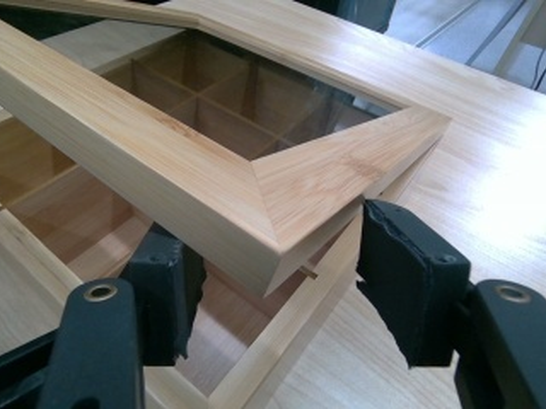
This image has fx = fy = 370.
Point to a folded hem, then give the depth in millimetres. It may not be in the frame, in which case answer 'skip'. skip
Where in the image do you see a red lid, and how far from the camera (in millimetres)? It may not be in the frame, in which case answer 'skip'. skip
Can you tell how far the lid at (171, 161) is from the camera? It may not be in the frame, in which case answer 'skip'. about 83 millimetres
